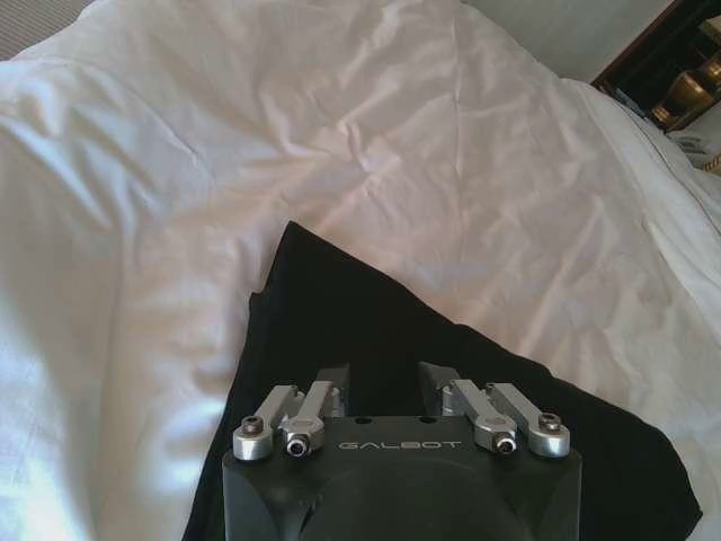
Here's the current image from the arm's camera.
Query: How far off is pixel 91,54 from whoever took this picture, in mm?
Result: About 352 millimetres.
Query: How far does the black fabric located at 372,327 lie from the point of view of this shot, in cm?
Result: About 39 centimetres.
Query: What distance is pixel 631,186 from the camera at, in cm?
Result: About 120 centimetres.
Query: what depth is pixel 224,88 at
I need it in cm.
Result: About 46 centimetres.
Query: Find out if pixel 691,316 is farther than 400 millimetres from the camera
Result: Yes.
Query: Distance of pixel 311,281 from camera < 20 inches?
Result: Yes.
